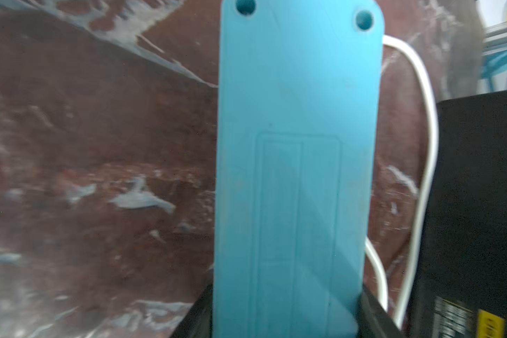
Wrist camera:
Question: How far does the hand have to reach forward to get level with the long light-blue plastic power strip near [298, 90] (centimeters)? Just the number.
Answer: 0.9

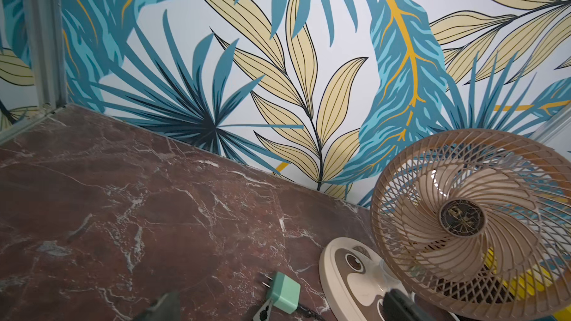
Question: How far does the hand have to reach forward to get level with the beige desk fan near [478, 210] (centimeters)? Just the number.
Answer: 19.2

